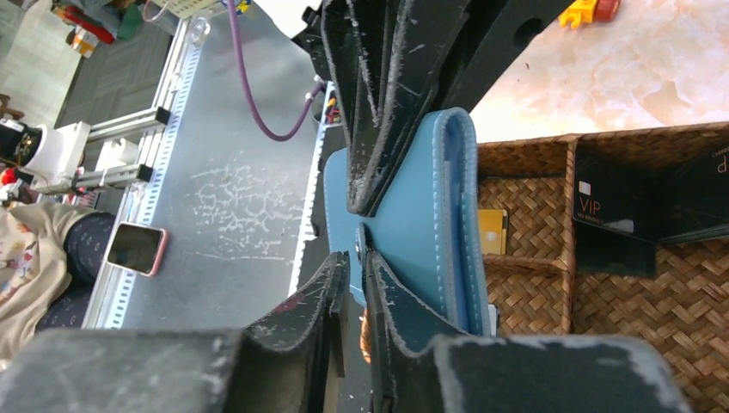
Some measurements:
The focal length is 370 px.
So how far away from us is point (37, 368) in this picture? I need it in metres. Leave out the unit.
0.032

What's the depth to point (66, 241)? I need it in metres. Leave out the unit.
0.841

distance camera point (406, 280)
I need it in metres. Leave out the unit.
0.121

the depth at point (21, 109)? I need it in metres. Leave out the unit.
3.247

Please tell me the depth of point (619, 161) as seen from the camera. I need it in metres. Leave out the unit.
0.288

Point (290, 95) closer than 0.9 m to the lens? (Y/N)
Y

